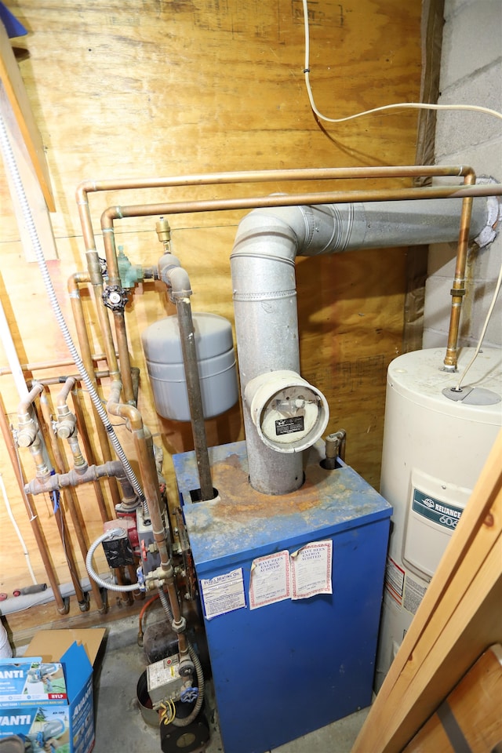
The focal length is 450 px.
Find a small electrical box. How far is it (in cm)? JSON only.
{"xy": [164, 680], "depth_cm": 127.3}
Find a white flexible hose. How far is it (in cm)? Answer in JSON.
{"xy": [93, 572], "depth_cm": 138.1}
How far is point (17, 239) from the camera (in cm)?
125.9
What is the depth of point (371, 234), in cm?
127.0
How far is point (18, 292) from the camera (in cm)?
131.2
